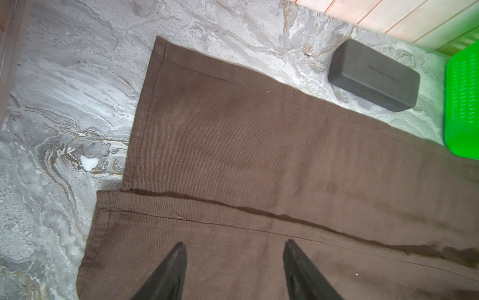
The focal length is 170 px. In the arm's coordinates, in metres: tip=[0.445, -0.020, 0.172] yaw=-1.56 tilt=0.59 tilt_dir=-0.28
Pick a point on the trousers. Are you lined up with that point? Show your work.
Trousers: at (259, 142)
Spot straight below the gripper: (212, 203)
Error right in the image ≈ 0.073 m
Error up in the image ≈ 0.085 m
Image right, in the arm's axes = (cos(yaw), sin(yaw)) = (cos(-1.56), sin(-1.56)) = (0.011, -1.000)
Image up, in the arm's axes = (-sin(yaw), cos(yaw)) = (1.000, 0.011)
Move = error right * image right + error up * image up = 0.073 * (0.011, -1.000) + 0.085 * (1.000, 0.011) = (0.086, -0.072) m
Goal = tip + move = (0.445, -0.020) + (0.086, -0.072) = (0.531, -0.092) m
Distance to move = sqrt(0.086^2 + (-0.072)^2) = 0.112 m
Lined up (within 0.02 m)? 0.112 >= 0.02, so no
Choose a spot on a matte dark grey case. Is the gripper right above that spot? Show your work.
Matte dark grey case: at (373, 75)
Spot straight below the gripper: (212, 203)
Error right in the image ≈ 0.260 m
Error up in the image ≈ 0.189 m
Image right, in the arm's axes = (cos(yaw), sin(yaw)) = (cos(-1.56), sin(-1.56)) = (0.011, -1.000)
Image up, in the arm's axes = (-sin(yaw), cos(yaw)) = (1.000, 0.011)
Move = error right * image right + error up * image up = 0.260 * (0.011, -1.000) + 0.189 * (1.000, 0.011) = (0.192, -0.258) m
Goal = tip + move = (0.445, -0.020) + (0.192, -0.258) = (0.637, -0.278) m
Distance to move = sqrt(0.192^2 + (-0.258)^2) = 0.322 m
Lined up (within 0.02 m)? 0.322 >= 0.02, so no
